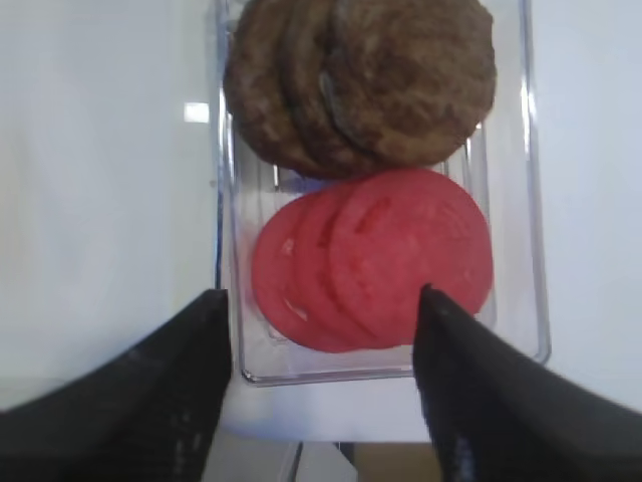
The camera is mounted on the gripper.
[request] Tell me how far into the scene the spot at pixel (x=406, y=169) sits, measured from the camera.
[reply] 23.4 cm
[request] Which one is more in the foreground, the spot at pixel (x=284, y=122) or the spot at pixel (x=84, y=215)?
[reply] the spot at pixel (x=284, y=122)
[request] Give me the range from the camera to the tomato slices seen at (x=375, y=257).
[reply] 23.2 cm
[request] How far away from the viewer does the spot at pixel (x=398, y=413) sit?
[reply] 26.1 cm
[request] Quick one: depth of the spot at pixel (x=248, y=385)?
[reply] 26.3 cm
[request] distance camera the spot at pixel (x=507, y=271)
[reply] 25.9 cm
